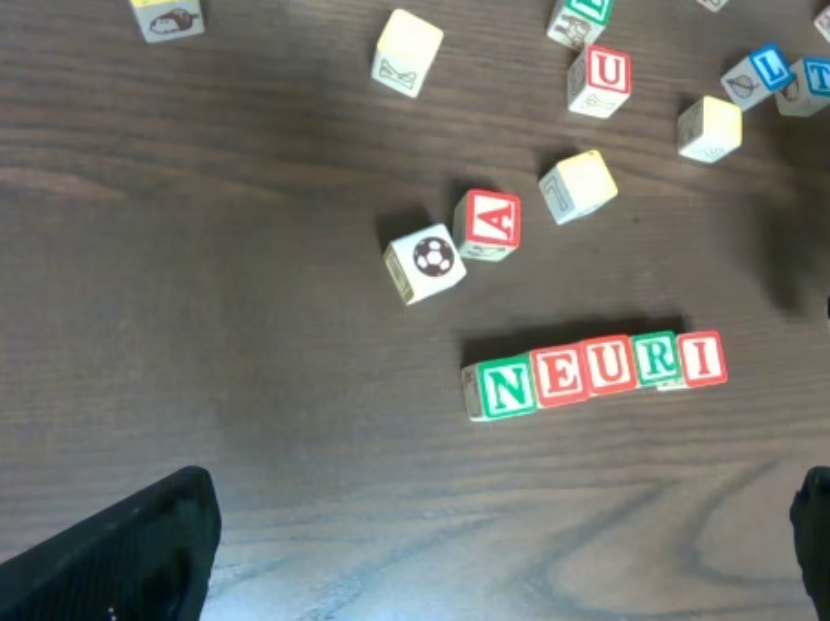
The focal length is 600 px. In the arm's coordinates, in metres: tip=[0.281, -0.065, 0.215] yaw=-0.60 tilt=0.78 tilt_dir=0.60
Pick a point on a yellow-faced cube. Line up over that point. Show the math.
Yellow-faced cube: pixel (709, 119)
Where the gripper would land: (349, 466)
Offset right in the picture ~ 0.208 m
Offset up in the picture ~ 0.216 m
Picture right, in the arm's axes = (cos(yaw), sin(yaw)) = (cos(-0.60), sin(-0.60)) = (0.825, -0.565)
Picture up, in the arm's axes = (-sin(yaw), cos(yaw)) = (0.565, 0.825)
Move = offset right * picture right + offset up * picture up = 0.208 * (0.825, -0.565) + 0.216 * (0.565, 0.825) = (0.294, 0.061) m
Target = tip + move = (0.281, -0.065) + (0.294, 0.061) = (0.575, -0.004) m
Distance to move = sqrt(0.294**2 + 0.061**2) = 0.300 m
Lined up to begin with (within 0.02 m)? 0.300 >= 0.02, so no
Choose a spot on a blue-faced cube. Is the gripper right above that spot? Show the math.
Blue-faced cube: pixel (812, 92)
Where the gripper would land: (349, 466)
Offset right in the picture ~ 0.301 m
Offset up in the picture ~ 0.257 m
Picture right, in the arm's axes = (cos(yaw), sin(yaw)) = (cos(-0.60), sin(-0.60)) = (0.825, -0.565)
Picture up, in the arm's axes = (-sin(yaw), cos(yaw)) = (0.565, 0.825)
Move = offset right * picture right + offset up * picture up = 0.301 * (0.825, -0.565) + 0.257 * (0.565, 0.825) = (0.394, 0.042) m
Target = tip + move = (0.281, -0.065) + (0.394, 0.042) = (0.675, -0.023) m
Distance to move = sqrt(0.394**2 + 0.042**2) = 0.396 m
Lined up (within 0.02 m)? 0.396 >= 0.02, so no
